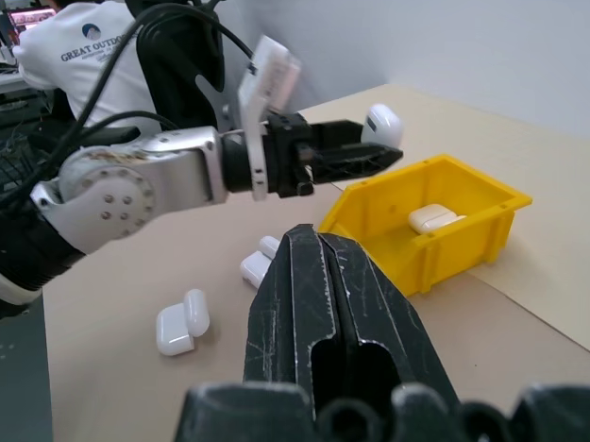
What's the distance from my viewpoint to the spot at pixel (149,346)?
13.5 inches
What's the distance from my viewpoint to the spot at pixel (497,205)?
14.0 inches
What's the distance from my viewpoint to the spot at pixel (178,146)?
10.7 inches
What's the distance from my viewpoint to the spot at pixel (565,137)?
23.6 inches
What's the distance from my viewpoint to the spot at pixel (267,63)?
10.0 inches
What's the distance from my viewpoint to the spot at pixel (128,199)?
10.3 inches
